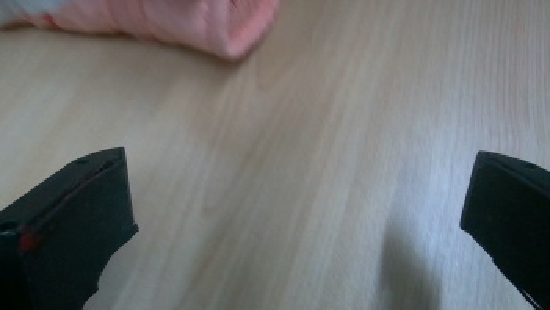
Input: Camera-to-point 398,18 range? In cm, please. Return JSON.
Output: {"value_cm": 17}
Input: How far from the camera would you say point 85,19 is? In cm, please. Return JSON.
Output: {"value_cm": 16}
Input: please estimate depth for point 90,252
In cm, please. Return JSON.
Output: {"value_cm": 7}
